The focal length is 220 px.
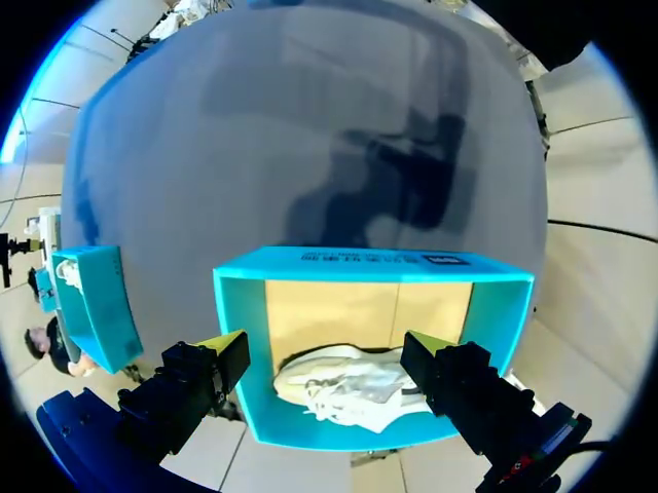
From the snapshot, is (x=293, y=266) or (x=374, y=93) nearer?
(x=293, y=266)

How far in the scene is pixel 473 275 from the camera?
0.593 feet

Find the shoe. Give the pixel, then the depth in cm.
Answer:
[355, 390], 25.9 cm

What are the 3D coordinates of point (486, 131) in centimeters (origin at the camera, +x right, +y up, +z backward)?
(29.8, 22.3, -27.7)

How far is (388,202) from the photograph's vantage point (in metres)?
0.311

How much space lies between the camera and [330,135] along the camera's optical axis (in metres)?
0.299

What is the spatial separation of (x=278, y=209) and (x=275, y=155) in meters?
0.085

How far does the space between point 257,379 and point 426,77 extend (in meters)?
0.582

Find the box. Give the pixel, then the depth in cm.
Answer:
(370,269), 20.3 cm

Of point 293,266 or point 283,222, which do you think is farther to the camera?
point 283,222

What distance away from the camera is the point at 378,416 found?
0.250 meters

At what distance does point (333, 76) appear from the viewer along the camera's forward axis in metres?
0.279

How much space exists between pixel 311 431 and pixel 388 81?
1.970 feet

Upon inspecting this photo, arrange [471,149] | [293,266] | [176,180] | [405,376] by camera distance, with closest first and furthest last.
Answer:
[293,266] → [405,376] → [471,149] → [176,180]

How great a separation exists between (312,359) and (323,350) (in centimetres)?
2.6

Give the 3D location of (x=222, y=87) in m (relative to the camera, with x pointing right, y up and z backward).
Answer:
(-0.197, 0.309, -0.287)

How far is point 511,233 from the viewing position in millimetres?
304

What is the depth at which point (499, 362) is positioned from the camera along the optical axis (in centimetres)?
21.2

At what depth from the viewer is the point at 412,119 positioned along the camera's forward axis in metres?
0.286
